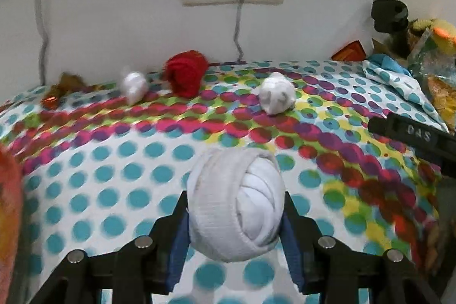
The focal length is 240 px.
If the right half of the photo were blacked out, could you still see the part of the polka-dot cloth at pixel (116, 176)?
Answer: yes
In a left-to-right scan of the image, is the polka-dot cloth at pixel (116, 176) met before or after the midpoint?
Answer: before
